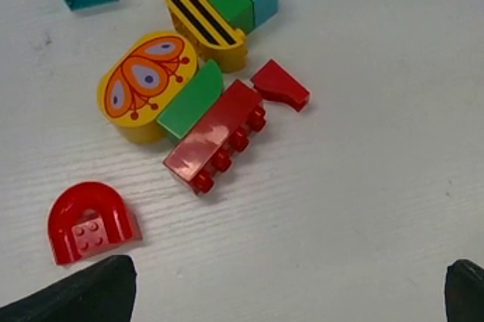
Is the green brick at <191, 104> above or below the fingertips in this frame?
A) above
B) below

A

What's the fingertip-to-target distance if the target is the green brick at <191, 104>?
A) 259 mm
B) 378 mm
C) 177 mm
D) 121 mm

C

